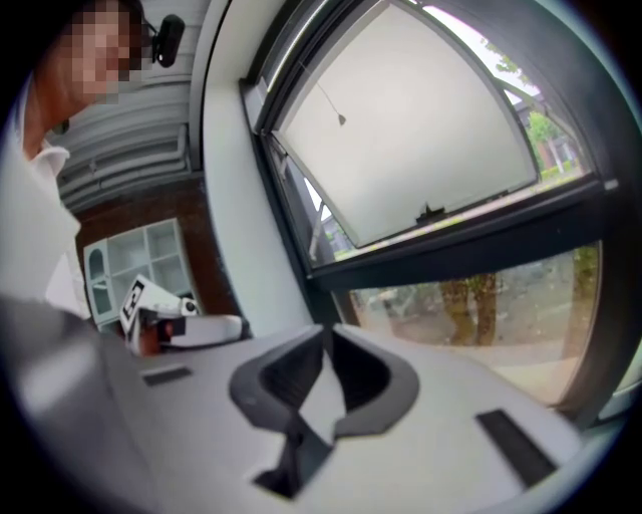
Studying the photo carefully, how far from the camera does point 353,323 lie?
71.7 centimetres

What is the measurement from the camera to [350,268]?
0.428 metres

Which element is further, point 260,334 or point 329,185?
point 329,185

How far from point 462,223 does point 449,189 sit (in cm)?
32.5

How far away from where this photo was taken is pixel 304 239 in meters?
0.631

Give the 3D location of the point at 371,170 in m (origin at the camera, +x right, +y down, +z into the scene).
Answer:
(0.190, -0.334, 0.549)

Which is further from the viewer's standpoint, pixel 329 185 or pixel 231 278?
pixel 329 185

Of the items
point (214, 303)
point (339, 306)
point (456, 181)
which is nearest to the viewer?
point (456, 181)

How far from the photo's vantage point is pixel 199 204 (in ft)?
4.540

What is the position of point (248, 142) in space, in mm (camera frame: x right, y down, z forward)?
(-405, -592, 647)

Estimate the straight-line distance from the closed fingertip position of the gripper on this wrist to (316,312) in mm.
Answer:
549

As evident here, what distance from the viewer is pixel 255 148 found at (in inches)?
25.00

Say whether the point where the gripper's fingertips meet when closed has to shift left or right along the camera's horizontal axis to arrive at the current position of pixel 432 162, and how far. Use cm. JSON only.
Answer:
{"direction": "right", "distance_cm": 37.4}

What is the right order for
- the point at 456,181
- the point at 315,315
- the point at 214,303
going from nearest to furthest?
the point at 456,181
the point at 315,315
the point at 214,303

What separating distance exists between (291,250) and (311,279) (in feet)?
0.484

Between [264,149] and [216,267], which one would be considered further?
[216,267]

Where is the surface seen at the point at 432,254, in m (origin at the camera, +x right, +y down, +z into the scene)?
(0.209, 0.003, 0.254)

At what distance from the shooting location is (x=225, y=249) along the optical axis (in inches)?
19.55

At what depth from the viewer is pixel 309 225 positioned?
0.702 metres

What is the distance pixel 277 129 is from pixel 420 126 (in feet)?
2.218

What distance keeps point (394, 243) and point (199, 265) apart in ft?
5.654

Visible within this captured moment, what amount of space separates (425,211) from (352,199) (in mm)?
328

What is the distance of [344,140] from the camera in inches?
20.88

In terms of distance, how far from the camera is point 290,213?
608mm

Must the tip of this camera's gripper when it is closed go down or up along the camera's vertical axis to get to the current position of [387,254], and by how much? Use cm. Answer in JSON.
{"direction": "up", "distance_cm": 5.0}

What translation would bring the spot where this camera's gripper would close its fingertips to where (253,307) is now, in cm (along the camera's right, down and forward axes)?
(-25.4, 14.8, 40.0)

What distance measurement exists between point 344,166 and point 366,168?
0.103m
